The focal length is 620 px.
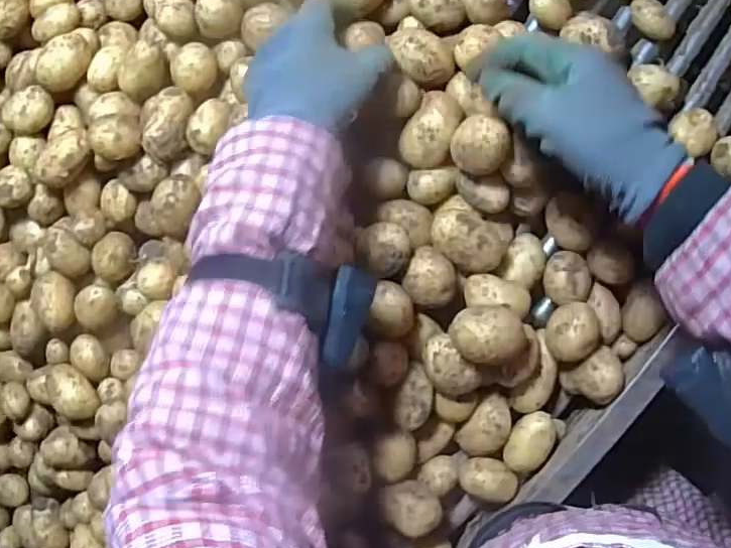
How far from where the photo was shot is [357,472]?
0.513 meters

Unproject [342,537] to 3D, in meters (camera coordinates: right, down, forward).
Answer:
(-0.018, 0.237, 0.525)

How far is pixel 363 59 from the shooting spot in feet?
1.415

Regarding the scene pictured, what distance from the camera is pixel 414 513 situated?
0.495 m

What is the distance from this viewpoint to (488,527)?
0.492m

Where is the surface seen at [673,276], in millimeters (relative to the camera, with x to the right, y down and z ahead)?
(177, -6, 327)

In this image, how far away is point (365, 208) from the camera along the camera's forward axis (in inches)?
20.69

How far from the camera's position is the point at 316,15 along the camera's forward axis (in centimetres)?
44.5

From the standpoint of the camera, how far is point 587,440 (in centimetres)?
49.8

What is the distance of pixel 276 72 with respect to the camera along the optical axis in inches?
16.61

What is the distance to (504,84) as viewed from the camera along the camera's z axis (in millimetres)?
376
